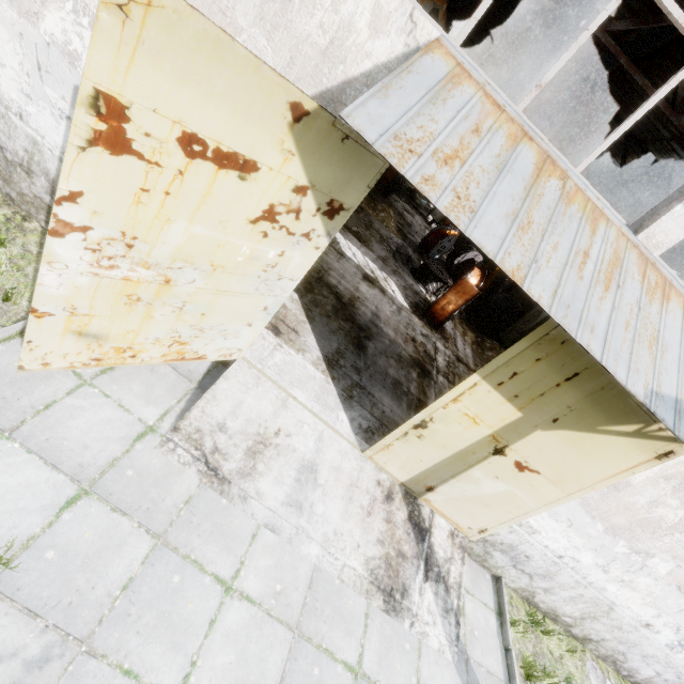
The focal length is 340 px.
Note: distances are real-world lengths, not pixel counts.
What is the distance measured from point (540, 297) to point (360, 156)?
2322 millimetres

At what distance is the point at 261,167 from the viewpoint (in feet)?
10.4

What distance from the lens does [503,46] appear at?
17156 millimetres

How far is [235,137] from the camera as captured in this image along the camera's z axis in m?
2.85

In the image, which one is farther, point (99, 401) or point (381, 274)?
point (381, 274)

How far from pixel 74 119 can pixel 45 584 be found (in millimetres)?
3926

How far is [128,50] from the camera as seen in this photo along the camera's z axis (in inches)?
83.0

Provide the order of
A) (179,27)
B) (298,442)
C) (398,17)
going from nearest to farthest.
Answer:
(179,27)
(398,17)
(298,442)

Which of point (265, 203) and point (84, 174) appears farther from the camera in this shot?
point (265, 203)

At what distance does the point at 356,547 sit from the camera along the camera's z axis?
209 inches

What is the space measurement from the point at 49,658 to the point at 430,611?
4.90m

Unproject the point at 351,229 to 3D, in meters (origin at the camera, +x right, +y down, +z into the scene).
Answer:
(0.39, -4.89, 14.84)

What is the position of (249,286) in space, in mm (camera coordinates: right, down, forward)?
(-1207, -719, 4465)

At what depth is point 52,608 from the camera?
3088 millimetres

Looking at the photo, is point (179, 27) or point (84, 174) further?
point (84, 174)

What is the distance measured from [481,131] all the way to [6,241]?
6137 millimetres

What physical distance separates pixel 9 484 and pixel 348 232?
13003mm

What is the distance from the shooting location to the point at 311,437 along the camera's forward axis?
588 centimetres

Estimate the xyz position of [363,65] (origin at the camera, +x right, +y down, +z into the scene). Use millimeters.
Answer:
(232, -2930, 3627)

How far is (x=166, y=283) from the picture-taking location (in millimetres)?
3730

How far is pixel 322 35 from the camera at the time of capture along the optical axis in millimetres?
3594

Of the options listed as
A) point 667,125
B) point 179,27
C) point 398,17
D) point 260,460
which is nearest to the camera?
point 179,27

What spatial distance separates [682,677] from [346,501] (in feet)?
27.2
